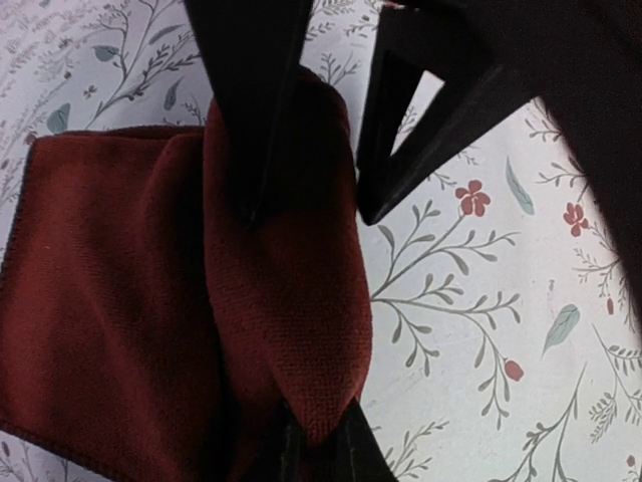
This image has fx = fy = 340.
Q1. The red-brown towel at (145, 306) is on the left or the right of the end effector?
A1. left

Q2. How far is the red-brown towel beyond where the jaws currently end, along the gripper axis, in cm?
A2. 2.3

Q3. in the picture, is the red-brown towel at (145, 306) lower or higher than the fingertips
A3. higher

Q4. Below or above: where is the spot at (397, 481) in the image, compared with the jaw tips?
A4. below

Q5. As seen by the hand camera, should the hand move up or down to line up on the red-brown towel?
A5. up

